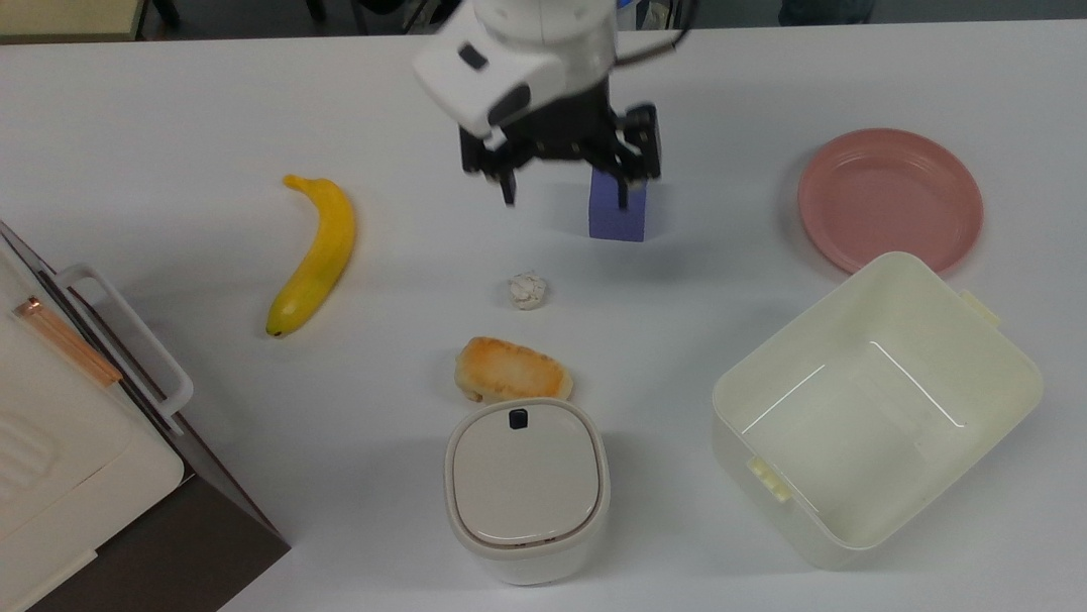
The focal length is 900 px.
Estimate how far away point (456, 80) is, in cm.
53.7
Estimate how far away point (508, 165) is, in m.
0.676
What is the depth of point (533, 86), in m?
0.546
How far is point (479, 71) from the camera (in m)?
0.535
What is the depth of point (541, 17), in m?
0.512
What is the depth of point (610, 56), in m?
0.571
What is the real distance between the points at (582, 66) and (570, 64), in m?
0.010
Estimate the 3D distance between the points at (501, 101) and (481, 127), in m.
0.020
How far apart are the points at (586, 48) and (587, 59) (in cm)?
0.8
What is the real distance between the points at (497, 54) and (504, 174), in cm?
16.5
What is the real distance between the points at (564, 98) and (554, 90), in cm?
2.5
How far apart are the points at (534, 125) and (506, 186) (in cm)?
11.3
